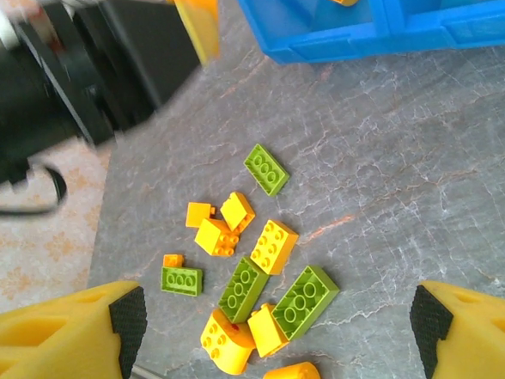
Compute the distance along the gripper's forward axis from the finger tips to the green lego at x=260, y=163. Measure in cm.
About 29.0 cm.
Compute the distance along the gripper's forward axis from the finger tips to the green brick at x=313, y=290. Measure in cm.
About 16.5 cm.
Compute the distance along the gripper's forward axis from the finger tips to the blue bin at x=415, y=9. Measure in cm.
About 24.2 cm.
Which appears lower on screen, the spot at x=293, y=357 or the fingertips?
The spot at x=293, y=357 is lower in the picture.
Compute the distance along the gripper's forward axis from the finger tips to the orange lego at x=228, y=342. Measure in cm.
About 15.4 cm.
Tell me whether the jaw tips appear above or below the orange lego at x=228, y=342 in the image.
The jaw tips appear above the orange lego at x=228, y=342 in the image.
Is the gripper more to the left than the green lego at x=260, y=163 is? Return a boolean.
False
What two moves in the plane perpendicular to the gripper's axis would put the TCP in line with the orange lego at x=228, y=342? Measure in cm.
To line the gripper up with the orange lego at x=228, y=342 in its own frame, it should move 4.9 cm to the left and 22.5 cm down.
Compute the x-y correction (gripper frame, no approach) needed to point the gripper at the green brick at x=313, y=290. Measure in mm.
The gripper should go 35 mm to the right and 167 mm down.
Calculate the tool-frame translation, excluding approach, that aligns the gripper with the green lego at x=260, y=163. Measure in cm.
Aligning the claw with the green lego at x=260, y=163 in the gripper's frame takes 1.9 cm to the left and 9.4 cm down.
